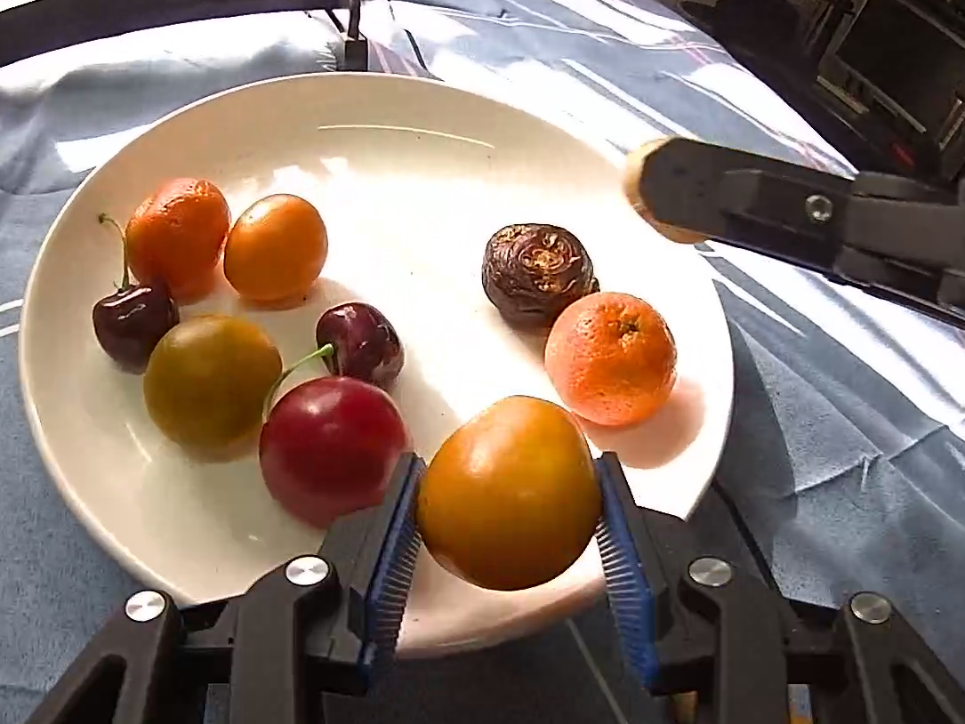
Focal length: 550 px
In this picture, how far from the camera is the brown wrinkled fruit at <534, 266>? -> 20.0 centimetres
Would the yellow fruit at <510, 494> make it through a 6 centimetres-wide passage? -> yes
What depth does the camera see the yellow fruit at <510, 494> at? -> 9.8 centimetres
